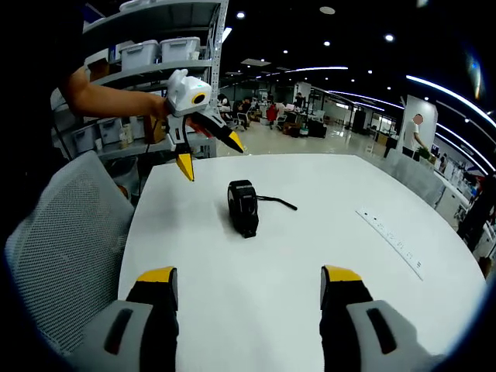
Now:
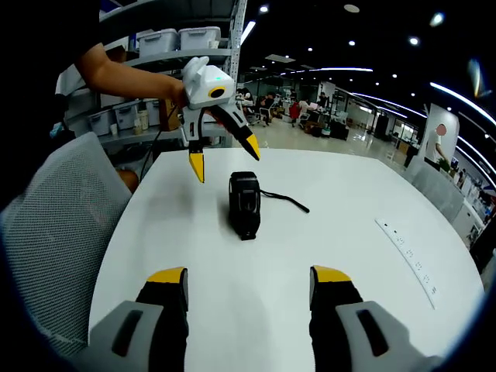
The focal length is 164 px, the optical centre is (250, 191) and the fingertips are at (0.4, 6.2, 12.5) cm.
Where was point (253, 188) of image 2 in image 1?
[250, 194]
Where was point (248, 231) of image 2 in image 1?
[249, 229]
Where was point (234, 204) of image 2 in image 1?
[235, 209]
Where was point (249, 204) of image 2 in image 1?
[249, 207]
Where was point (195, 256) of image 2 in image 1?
[201, 259]
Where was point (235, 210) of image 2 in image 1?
[236, 213]
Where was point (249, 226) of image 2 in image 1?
[249, 226]
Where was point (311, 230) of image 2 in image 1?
[301, 224]
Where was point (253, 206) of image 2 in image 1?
[252, 208]
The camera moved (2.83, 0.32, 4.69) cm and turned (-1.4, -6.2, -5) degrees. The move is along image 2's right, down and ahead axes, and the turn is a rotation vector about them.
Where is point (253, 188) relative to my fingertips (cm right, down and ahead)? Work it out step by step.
Match in image 1: (250, 194)
Lens distortion: small
Corrected for the turn = (250, 194) rotated by (1.4, 6.2, 5) degrees = (268, 191)
Shift in x = 268 - 253 = 15 px
Pixels from centre = 268 - 250 = 18 px
Depth = (focal length * move right - pixels from centre * move ahead) / shift = (164 * 2.83 - 18 * 4.69) / 15 = (464.12 - 84.42) / 15 = 379.7 / 15 = 25.3 cm
Right of the camera = (x - centre x) * depth / focal length = (253 - 250) * 25.3 / 164 = 0.5 cm
Down from the camera = (y - centre y) * depth / focal length = (188 - 191) * 25.3 / 164 = -0.5 cm
Offset = (right, down, depth) - fingertips = (0.5, -0.5, 25.3) - (0.4, 6.2, 12.5) = (0.1, -6.7, 12.8) cm
Is that point where the fingertips would close? no
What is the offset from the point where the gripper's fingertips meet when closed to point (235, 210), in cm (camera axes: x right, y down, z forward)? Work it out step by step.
Match in image 1: (236, 213)
Lens distortion: small
Corrected for the turn = (236, 213) rotated by (1.4, 6.2, 5) degrees = (252, 208)
Shift in x = 252 - 235 = 17 px
Pixels from centre = 252 - 250 = 2 px
Depth = (focal length * move right - pixels from centre * move ahead) / shift = (164 * 2.83 - 2 * 4.69) / 17 = (464.12 - 9.38) / 17 = 454.74 / 17 = 26.7 cm
Right of the camera = (x - centre x) * depth / focal length = (235 - 250) * 26.7 / 164 = -2.4 cm
Down from the camera = (y - centre y) * depth / focal length = (210 - 191) * 26.7 / 164 = 3.1 cm
Offset = (right, down, depth) - fingertips = (-2.4, 3.1, 26.7) - (0.4, 6.2, 12.5) = (-2.8, -3.1, 14.2) cm
Is that point where the fingertips would close? no
